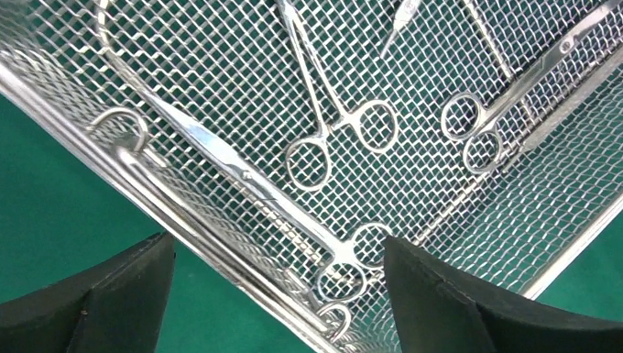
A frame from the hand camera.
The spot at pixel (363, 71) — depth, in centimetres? 21.0
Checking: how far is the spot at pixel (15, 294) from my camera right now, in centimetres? 17.7
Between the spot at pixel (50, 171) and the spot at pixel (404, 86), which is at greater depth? spot at pixel (404, 86)
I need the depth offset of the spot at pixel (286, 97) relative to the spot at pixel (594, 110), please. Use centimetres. -5.6
